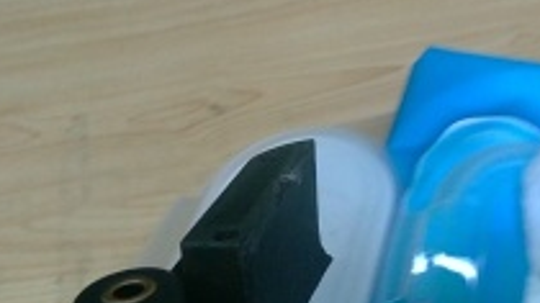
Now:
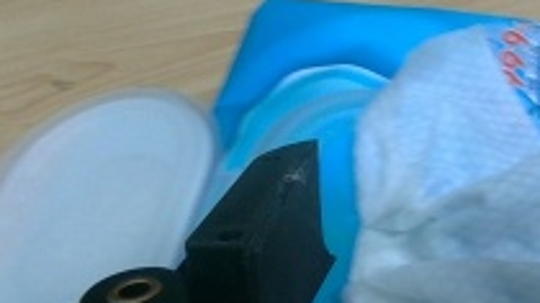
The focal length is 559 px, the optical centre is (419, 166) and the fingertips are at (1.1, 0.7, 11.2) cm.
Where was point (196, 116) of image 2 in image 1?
[372, 156]
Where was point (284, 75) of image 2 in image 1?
[449, 123]
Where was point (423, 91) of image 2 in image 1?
out of view
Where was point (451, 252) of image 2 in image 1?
out of view
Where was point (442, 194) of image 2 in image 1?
out of view
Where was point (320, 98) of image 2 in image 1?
[489, 149]
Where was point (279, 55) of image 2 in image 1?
[443, 104]
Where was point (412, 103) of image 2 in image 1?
out of view
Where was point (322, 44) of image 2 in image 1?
[483, 96]
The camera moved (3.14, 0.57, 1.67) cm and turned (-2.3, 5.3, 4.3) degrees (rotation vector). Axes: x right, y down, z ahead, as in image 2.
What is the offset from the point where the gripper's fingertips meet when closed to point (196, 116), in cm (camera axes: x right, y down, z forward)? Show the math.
In image 1: (372, 156)
Lens distortion: small
Corrected for the turn = (372, 156) rotated by (2.3, -5.3, -4.3) degrees = (318, 139)
Parallax in x = 318 - 196 = 122 px
Pixels from centre = 318 - 419 = -101 px
Depth = (focal length * move right - pixels from centre * move ahead) / parallax = (559 * 3.14 - (-101) * 1.67) / 122 = (1755.26 - (-168.67)) / 122 = 1923.93 / 122 = 15.8 cm
Right of the camera = (x - centre x) * depth / focal length = (196 - 419) * 15.8 / 559 = -6.3 cm
Down from the camera = (y - centre y) * depth / focal length = (116 - 166) * 15.8 / 559 = -1.4 cm
From the fingertips = (right, down, depth) - fingertips = (-6.3, -1.4, 15.8) - (1.1, 0.7, 11.2) = (-7.4, -2.1, 4.6) cm
Between the fingers? no
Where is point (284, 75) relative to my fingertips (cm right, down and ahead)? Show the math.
In image 1: (449, 123)
Lens distortion: small
Corrected for the turn = (449, 123) rotated by (2.3, -5.3, -4.3) degrees = (393, 100)
Parallax in x = 393 - 284 = 109 px
Pixels from centre = 393 - 419 = -26 px
Depth = (focal length * move right - pixels from centre * move ahead) / parallax = (559 * 3.14 - (-26) * 1.67) / 109 = (1755.26 - (-43.42)) / 109 = 1798.68 / 109 = 16.5 cm
Right of the camera = (x - centre x) * depth / focal length = (284 - 419) * 16.5 / 559 = -4.0 cm
Down from the camera = (y - centre y) * depth / focal length = (75 - 166) * 16.5 / 559 = -2.7 cm
From the fingertips = (right, down, depth) - fingertips = (-4.0, -2.7, 16.5) - (1.1, 0.7, 11.2) = (-5.1, -3.4, 5.3) cm
Between the fingers? no
